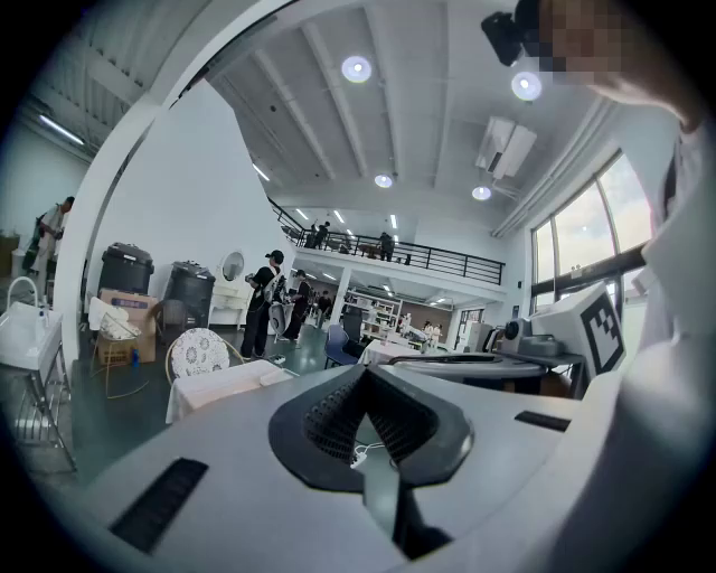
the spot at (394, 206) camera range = 5.36 metres.
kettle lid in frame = False.
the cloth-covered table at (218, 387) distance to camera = 0.56 metres.
